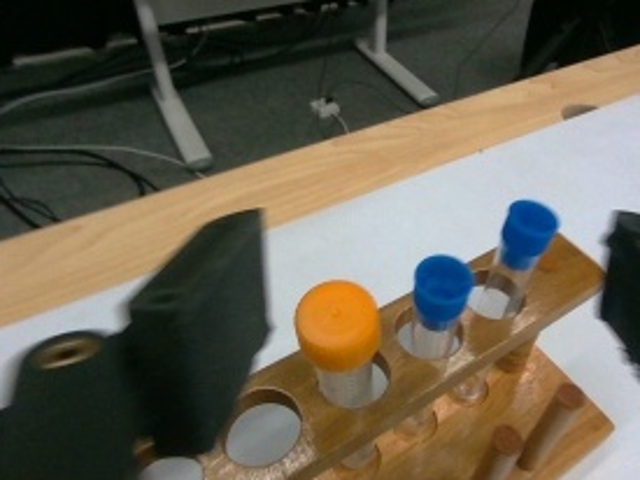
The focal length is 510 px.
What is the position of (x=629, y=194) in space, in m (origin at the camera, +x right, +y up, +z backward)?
(0.225, 0.033, -0.340)

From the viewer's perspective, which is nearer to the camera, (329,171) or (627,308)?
(627,308)

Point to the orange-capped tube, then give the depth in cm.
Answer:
(340, 336), 12.1 cm

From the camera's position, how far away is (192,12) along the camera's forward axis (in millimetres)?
1538

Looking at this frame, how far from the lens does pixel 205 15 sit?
155.8 cm

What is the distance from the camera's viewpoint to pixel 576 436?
0.208 m

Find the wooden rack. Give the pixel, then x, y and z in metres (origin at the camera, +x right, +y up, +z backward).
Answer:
(545, 285), at (0.084, -0.017, -0.179)

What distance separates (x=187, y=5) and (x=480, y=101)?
4.255 ft

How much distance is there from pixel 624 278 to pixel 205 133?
153.3 cm

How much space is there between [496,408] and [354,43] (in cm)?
187.8

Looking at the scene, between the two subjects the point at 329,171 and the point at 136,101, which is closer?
the point at 329,171

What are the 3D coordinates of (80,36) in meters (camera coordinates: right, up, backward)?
(-0.832, 0.718, -1.878)

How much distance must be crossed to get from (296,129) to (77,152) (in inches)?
23.81

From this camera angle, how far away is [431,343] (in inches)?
6.05

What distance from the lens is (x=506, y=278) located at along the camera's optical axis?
0.544 feet

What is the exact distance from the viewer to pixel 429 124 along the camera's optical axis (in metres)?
0.449

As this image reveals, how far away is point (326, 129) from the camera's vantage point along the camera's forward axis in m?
1.525

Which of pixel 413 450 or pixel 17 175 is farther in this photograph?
pixel 17 175

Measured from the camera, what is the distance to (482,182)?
0.356 meters
